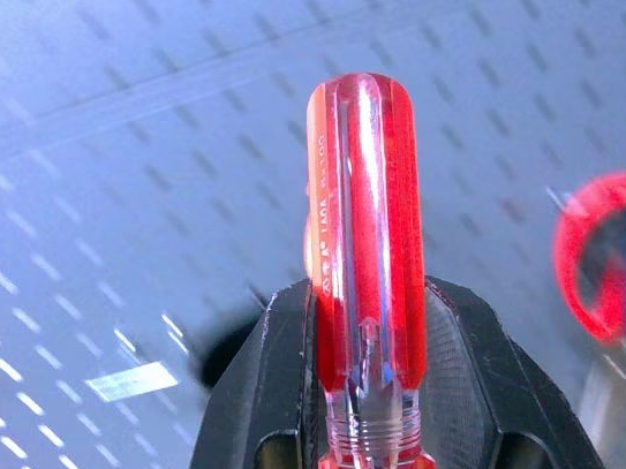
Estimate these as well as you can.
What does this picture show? A red and clear plastic handle, like a screwdriver's, is held upright between dark gripper fingers in front of a blurry perforated panel.
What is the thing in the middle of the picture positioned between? Two dark gripper fingers
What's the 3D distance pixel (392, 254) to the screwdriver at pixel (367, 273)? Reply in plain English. I get 6 mm.
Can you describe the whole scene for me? Two dark gripper fingers come up from the bottom, with a shiny red and clear tool handle between them. Behind is an out-of-focus bluish-grey panel covered in rows of slots. A blurry red ring-shaped object is at the right edge, and there is a small pale label-like patch at the lower left.
